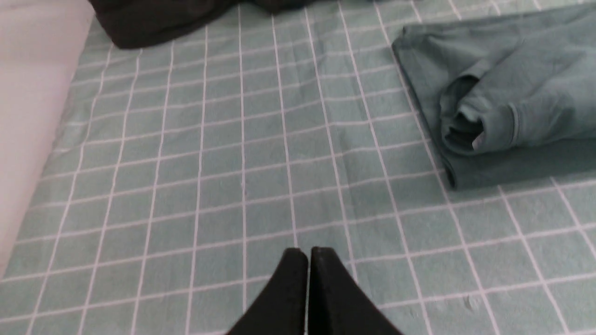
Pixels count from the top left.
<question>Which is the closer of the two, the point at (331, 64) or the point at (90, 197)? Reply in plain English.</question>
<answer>When the point at (331, 64) and the point at (90, 197) are compared by distance to the camera, the closer is the point at (90, 197).</answer>
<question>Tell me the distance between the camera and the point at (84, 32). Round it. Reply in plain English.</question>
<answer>The range from the camera to the point at (84, 32) is 69 centimetres.</answer>
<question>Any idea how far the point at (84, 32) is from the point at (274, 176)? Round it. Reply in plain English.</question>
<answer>The point at (84, 32) and the point at (274, 176) sit about 47 centimetres from each other.</answer>
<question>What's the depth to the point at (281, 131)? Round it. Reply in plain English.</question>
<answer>The camera sees the point at (281, 131) at a depth of 47 centimetres.</answer>
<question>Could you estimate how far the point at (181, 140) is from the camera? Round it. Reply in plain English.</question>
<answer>The point at (181, 140) is at a depth of 49 centimetres.</answer>
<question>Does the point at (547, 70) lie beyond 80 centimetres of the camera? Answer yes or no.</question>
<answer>No</answer>
